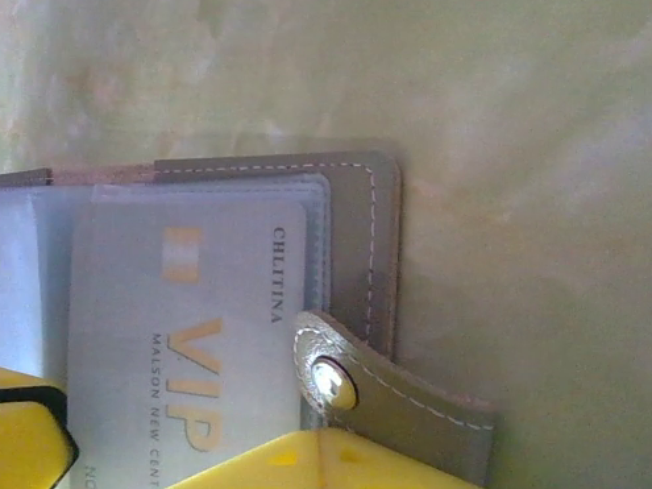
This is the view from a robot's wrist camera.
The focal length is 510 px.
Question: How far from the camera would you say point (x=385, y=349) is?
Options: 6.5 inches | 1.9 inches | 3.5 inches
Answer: 3.5 inches

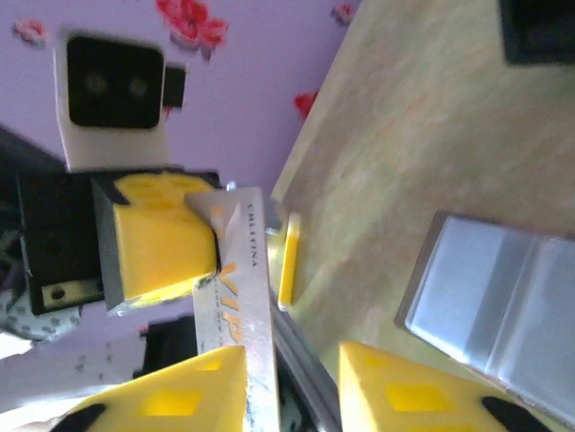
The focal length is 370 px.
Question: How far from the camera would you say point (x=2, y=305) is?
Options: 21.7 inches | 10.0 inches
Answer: 10.0 inches

